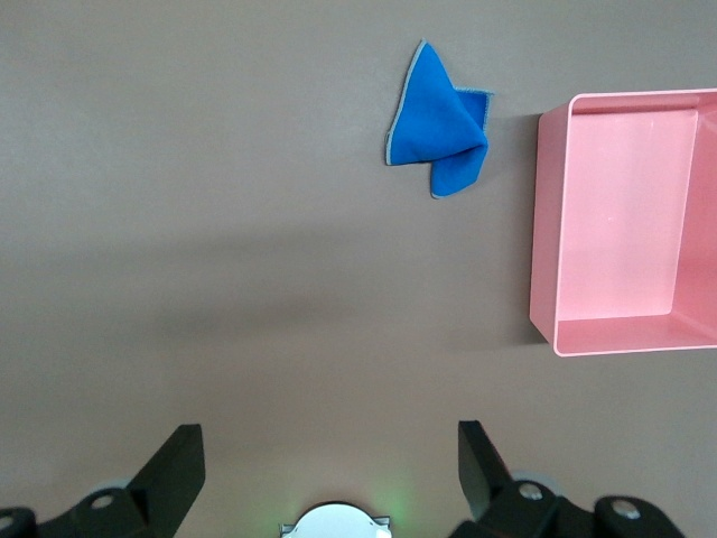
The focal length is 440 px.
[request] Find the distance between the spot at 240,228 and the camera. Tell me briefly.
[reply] Around 61.0cm.
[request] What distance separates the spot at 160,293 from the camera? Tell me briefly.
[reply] Estimated at 62.9cm.
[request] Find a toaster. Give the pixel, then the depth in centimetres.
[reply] I don't see a toaster.
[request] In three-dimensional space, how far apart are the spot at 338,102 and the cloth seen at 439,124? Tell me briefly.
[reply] Looks like 13.7cm.
